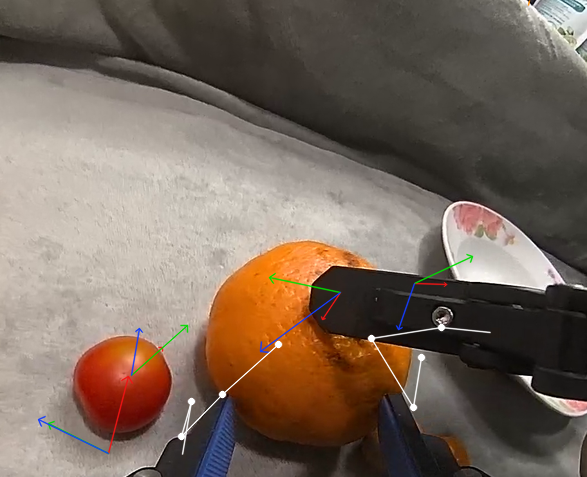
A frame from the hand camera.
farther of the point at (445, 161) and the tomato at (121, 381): The point at (445, 161)
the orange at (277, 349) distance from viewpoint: 0.109m
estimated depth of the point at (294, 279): 0.121m
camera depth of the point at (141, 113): 0.234m
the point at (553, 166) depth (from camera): 0.322m
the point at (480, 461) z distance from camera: 0.163m
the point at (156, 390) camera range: 0.112m
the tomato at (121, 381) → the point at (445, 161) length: 0.301m
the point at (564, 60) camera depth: 0.249m
